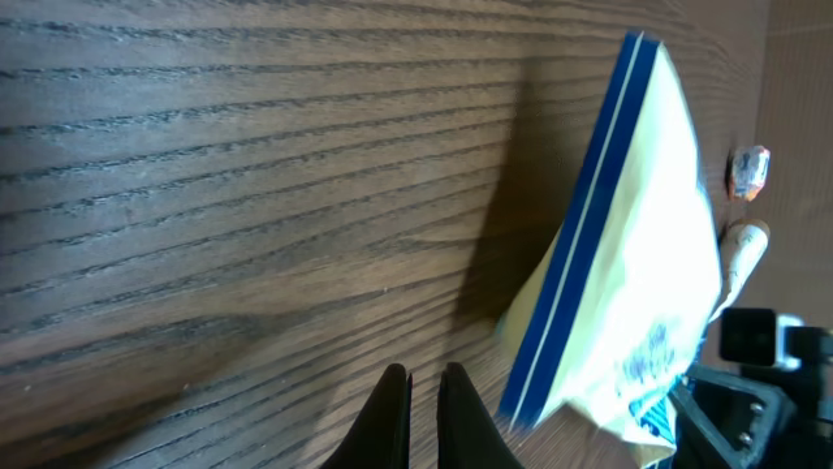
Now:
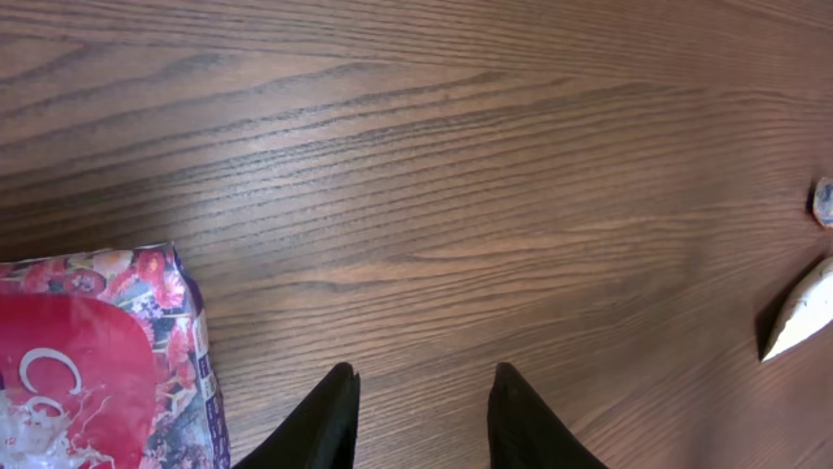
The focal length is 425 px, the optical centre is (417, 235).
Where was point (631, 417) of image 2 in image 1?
hidden
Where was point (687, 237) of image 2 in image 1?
hidden
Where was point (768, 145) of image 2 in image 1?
[716, 106]
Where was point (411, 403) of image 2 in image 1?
out of view
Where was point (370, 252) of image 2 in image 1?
[333, 233]
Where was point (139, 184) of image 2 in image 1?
out of view
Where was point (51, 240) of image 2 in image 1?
out of view
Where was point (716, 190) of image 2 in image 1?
hidden
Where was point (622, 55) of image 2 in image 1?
out of view
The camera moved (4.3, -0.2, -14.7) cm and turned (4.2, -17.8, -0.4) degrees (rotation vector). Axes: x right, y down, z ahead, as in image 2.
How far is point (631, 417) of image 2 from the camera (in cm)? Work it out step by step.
Same point in image 1: hidden, so can't triangulate
Depth ≈ 39.6 cm
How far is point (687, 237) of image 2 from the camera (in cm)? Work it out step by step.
Same point in image 1: hidden, so can't triangulate
Depth ≈ 42.5 cm
